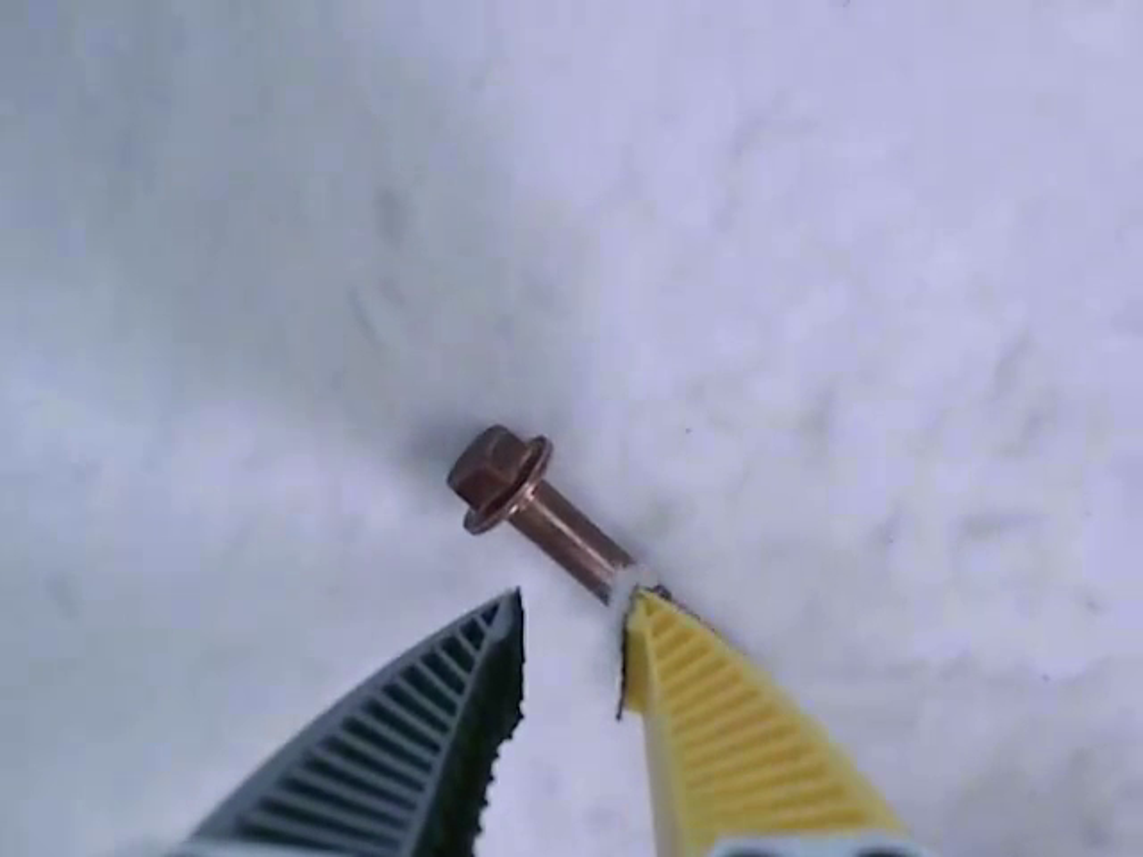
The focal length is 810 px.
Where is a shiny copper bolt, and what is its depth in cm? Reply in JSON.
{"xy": [538, 511], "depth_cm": 13.4}
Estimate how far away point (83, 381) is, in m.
0.130
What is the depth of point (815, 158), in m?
0.124
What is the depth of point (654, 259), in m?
0.128
